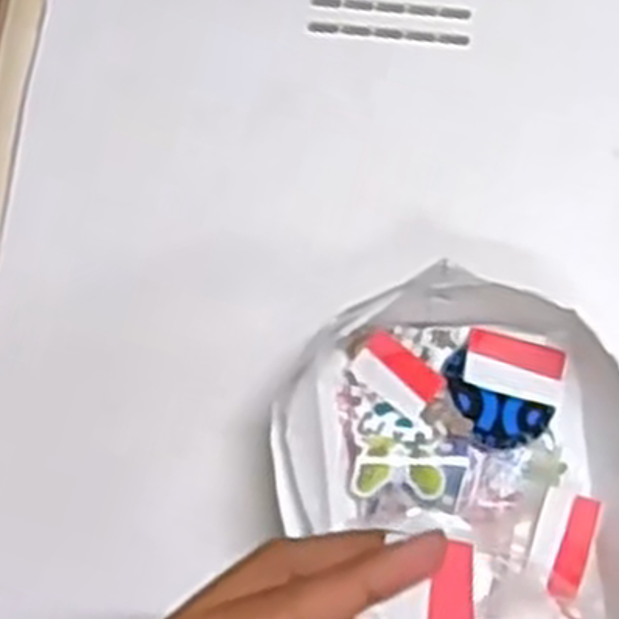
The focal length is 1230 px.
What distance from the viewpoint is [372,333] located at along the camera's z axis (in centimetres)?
56.6

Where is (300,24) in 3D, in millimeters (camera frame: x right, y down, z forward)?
(-4, -147, 633)

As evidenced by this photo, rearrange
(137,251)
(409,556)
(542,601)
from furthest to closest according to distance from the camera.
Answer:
1. (137,251)
2. (542,601)
3. (409,556)

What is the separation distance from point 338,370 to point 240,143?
133 millimetres

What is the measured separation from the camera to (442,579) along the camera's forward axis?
0.361 metres

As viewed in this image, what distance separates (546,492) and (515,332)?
0.077 m

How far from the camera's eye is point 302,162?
0.613 metres

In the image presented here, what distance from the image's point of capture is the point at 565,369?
1.869ft

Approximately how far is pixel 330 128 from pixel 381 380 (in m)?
0.140

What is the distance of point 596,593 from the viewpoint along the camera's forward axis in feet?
1.770

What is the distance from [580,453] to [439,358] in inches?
3.05

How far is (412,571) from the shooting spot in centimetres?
35.3

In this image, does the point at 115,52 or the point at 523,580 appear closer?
the point at 523,580

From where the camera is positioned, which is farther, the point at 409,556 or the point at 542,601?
the point at 542,601

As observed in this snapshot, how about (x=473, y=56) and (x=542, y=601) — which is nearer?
(x=542, y=601)

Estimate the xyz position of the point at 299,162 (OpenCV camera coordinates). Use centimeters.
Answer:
(-0.5, -7.3, 61.3)

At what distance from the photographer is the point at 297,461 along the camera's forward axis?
0.514 metres

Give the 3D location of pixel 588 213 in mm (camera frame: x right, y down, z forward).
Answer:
(136, -47, 594)

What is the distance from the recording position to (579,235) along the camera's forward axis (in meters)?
0.591

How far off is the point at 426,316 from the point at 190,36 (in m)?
0.197

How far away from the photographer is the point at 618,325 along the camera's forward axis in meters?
0.576

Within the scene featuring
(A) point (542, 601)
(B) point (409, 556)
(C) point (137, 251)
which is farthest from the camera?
(C) point (137, 251)
